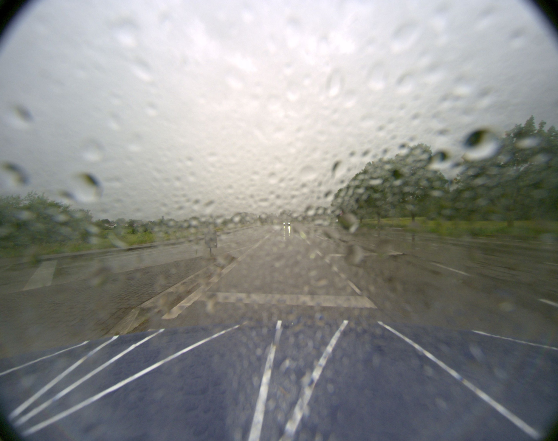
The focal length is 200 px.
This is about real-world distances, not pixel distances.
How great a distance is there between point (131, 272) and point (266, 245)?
7.47 m

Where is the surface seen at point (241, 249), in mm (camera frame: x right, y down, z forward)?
(-2398, 1616, 12060)

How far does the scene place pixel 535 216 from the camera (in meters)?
36.0

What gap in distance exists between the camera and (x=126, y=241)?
17.1 meters

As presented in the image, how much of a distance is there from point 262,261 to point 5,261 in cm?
1544

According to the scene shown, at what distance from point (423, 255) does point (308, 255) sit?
4.77 m

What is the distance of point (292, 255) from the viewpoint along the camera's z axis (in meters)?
9.20

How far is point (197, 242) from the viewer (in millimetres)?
19855

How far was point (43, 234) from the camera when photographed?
58.1 feet

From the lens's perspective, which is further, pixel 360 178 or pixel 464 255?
pixel 360 178

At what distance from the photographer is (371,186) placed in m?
33.8

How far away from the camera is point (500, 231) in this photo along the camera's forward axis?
1412cm

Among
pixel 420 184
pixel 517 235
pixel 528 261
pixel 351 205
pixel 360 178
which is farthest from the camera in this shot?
pixel 351 205

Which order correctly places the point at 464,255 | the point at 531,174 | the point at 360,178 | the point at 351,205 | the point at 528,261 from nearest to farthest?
the point at 528,261
the point at 464,255
the point at 531,174
the point at 360,178
the point at 351,205

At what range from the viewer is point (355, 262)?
7313 millimetres

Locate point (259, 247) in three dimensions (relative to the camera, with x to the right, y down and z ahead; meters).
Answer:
(-1.26, 1.55, 12.02)

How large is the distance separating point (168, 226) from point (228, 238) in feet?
205

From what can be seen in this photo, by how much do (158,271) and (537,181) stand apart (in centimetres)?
2751

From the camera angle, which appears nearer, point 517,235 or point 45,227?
point 517,235

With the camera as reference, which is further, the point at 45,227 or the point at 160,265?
the point at 45,227

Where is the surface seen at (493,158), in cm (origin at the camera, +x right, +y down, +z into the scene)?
(1831, -549, 1677)

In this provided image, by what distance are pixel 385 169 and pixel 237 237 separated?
22958 mm

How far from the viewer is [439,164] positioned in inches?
931
